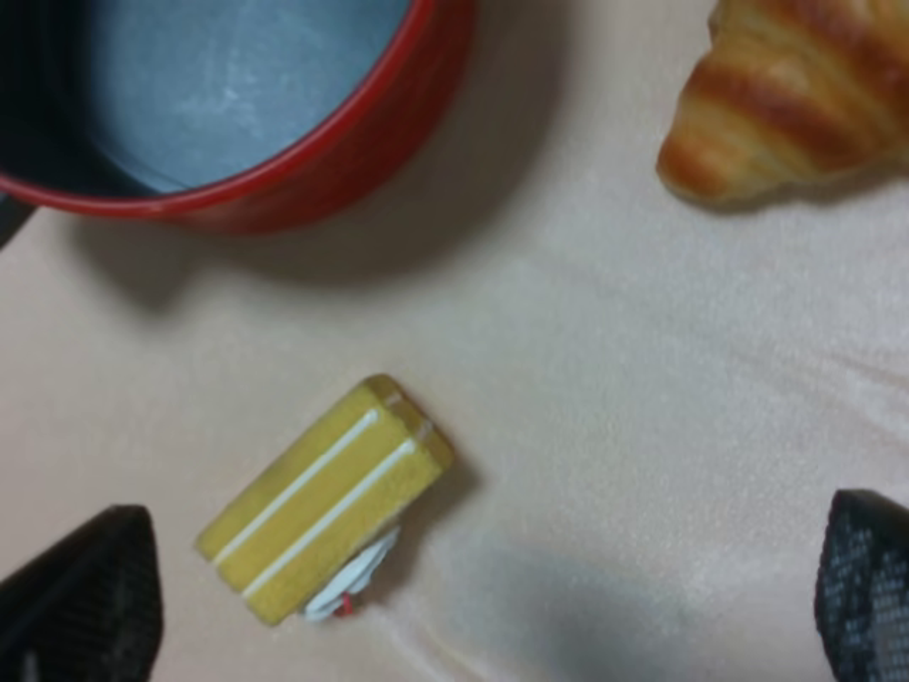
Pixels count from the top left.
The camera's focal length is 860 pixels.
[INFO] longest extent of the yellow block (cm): 7
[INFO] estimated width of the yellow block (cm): 3
